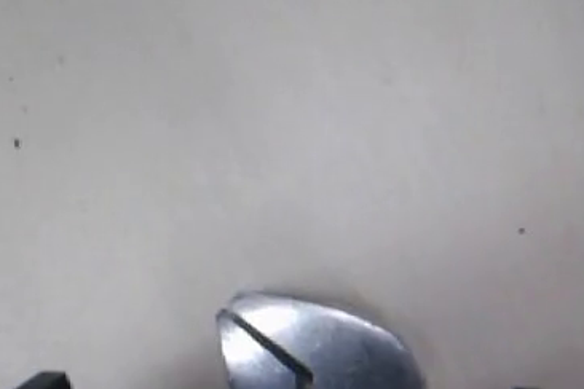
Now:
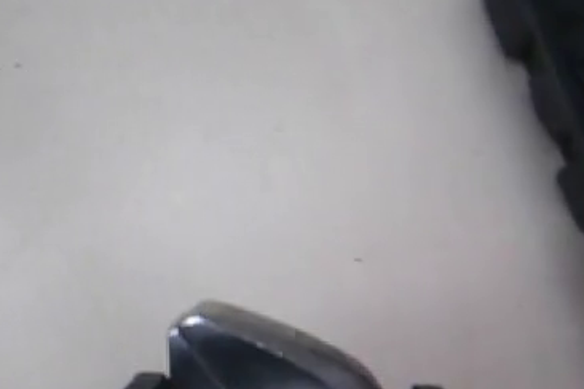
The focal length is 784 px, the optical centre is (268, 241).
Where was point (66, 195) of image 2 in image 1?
[139, 203]
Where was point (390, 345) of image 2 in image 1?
[572, 332]
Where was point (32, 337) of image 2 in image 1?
[126, 376]
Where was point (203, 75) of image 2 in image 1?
[280, 27]
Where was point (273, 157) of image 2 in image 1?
[382, 114]
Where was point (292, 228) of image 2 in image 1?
[420, 200]
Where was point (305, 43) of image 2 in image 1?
out of view
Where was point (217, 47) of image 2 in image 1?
out of view
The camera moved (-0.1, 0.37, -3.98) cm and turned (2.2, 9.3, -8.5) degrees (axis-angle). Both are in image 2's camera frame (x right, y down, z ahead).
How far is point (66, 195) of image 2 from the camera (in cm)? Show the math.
Match in image 1: (139, 203)
Lens distortion: small
Corrected for the turn = (139, 203) rotated by (-2.2, -9.3, 8.5) degrees = (9, 203)
Parallax in x = 9 − 66 = -57 px
Pixels from centre = 9 − 268 = -259 px
Depth = (focal length × move right − pixels from centre × move ahead) ÷ parallax = (784 × (-0.1) − (-259) × (-3.98)) ÷ (-57) = (-78.4 − 1030.82) ÷ (-57) = -1109.22 ÷ (-57) = 19.5 cm
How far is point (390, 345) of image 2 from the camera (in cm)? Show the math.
Match in image 1: (572, 332)
Lens distortion: small
Corrected for the turn = (572, 332) rotated by (-2.2, -9.3, 8.5) degrees = (417, 391)
Parallax in y = 391 − 345 = 46 px
Pixels from centre = 391 − 241 = 150 px
Depth = (focal length × move down − pixels from centre × move ahead) ÷ parallax = (784 × 0.37 − 150 × (-3.98)) ÷ 46 = (290.08 − (-597)) ÷ 46 = 887.08 ÷ 46 = 19.3 cm
